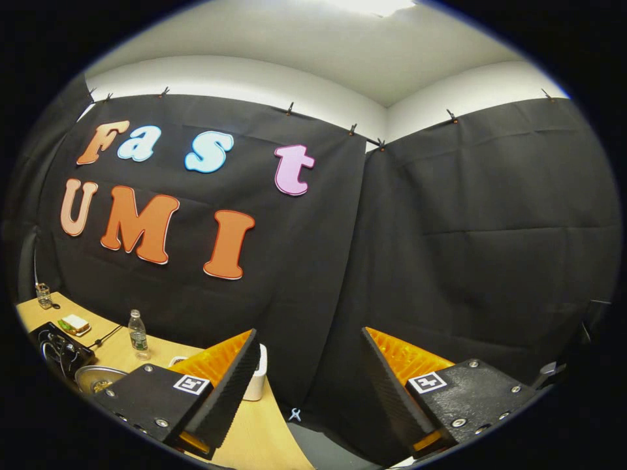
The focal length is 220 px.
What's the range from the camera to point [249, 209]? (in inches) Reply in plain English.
The z-distance from the camera to point [249, 209] is 33.8 inches.
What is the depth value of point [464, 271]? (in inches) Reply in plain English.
The camera is separated from point [464, 271] by 21.2 inches.
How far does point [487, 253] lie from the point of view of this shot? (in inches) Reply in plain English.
Relative to the camera, point [487, 253] sits at a depth of 18.9 inches.
